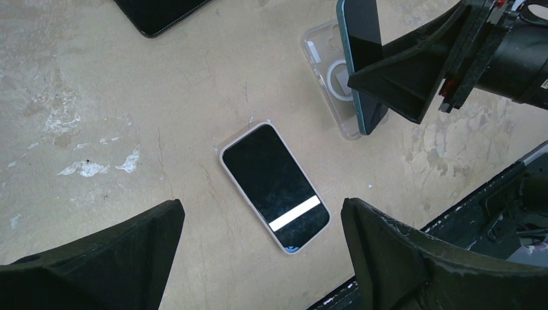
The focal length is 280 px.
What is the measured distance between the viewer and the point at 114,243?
0.086 meters

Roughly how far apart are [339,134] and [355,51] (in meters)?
0.118

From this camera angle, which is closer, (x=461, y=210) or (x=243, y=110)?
(x=243, y=110)

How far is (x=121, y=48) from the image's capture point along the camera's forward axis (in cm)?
28.1

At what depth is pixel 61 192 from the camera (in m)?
0.261

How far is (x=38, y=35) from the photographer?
25.9 centimetres

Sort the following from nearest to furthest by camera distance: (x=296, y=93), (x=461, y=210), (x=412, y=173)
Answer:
(x=296, y=93) < (x=412, y=173) < (x=461, y=210)

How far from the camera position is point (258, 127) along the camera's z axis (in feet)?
1.034

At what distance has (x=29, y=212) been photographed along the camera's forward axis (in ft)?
0.830

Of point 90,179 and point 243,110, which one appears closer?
point 90,179

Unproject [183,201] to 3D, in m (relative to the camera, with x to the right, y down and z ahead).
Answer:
(-0.102, 0.047, 0.298)

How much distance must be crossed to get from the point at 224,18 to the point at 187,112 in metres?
0.118

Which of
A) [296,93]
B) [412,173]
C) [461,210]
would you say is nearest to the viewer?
[296,93]

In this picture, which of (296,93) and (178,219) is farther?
(296,93)

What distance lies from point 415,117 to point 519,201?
1.192ft

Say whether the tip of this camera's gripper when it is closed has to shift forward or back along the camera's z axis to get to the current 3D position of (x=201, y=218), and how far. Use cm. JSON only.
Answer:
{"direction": "forward", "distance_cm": 15.6}

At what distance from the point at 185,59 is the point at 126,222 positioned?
24.1cm

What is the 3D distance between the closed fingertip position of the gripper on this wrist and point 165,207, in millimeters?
49

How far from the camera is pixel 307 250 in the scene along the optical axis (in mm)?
345

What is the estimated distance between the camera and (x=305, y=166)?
0.346 metres

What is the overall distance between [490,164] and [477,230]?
0.113 metres

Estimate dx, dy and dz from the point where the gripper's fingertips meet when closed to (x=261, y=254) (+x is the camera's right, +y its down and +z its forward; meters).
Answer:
(-0.012, 0.088, 0.177)

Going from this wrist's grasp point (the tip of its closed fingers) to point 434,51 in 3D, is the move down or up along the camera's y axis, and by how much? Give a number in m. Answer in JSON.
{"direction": "up", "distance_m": 0.106}

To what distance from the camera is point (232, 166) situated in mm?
304

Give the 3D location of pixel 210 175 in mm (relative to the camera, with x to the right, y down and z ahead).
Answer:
(-74, 20, 308)

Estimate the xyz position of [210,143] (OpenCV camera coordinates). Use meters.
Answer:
(-0.075, -0.016, 0.309)

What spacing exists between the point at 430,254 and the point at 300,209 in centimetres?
25.9
